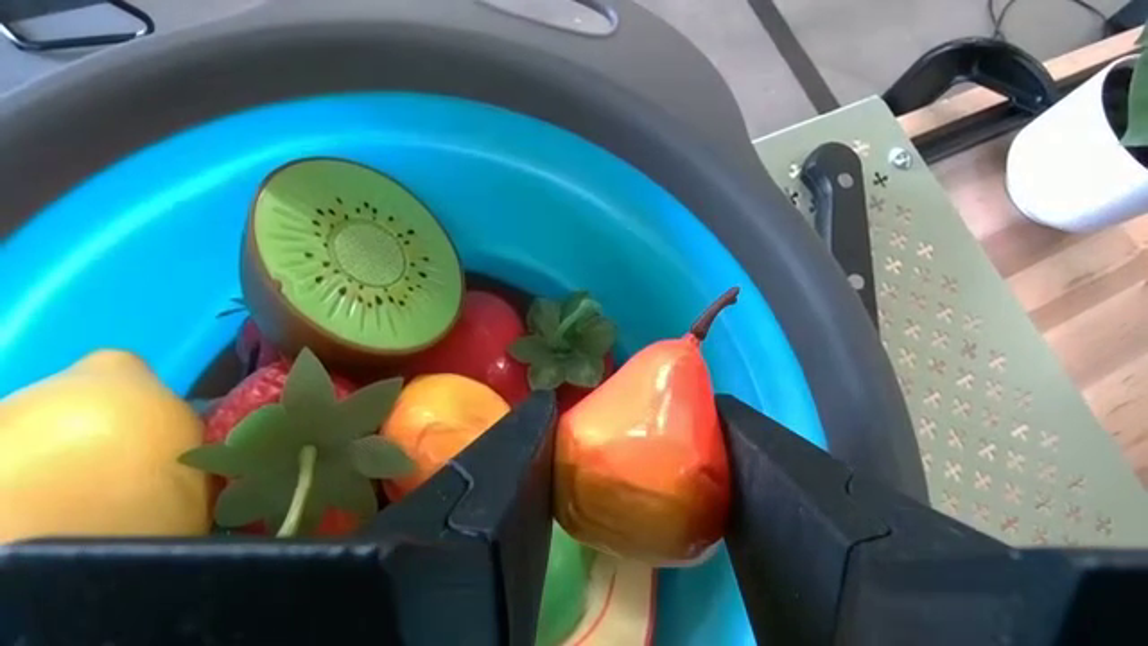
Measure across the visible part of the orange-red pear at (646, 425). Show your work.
Real size ≈ 2.5 cm
Opposite edges: (558, 423), (721, 428)
Apparent size = √((721 − 558)² + (428 − 423)²) = 163 px
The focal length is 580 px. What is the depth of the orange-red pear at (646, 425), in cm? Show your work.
Distance from the camera = focal length × real size / apparent size = 580 × 2.5 / 163 = 8.9 cm
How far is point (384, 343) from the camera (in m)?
0.124
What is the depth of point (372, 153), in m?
0.139
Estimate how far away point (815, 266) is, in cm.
12.1
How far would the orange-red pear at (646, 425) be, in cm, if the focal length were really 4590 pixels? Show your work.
Distance from the camera = focal length × real size / apparent size = 4590 × 2.5 / 163 = 70.4 cm
